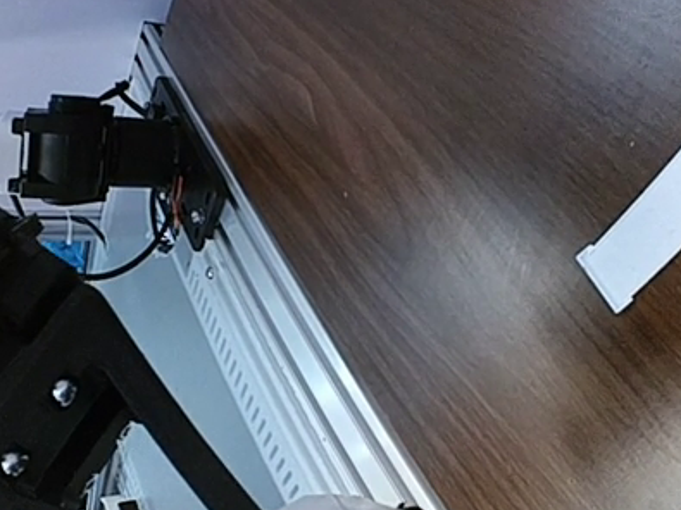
| camera-to-surface at (x=106, y=376) distance | 128 millimetres |
| straight-line distance the surface at (x=318, y=316) to the surface at (x=106, y=376) | 227 millimetres |
| camera depth of the surface at (x=214, y=462) | 129 millimetres |
| more distant: the surface at (x=638, y=166) or the surface at (x=190, y=307) | the surface at (x=190, y=307) |
| the surface at (x=81, y=68) distance from the surface at (x=190, y=307) | 343 millimetres |
| range to the surface at (x=24, y=409) | 113 millimetres |
| the surface at (x=81, y=68) depth | 626 millimetres |
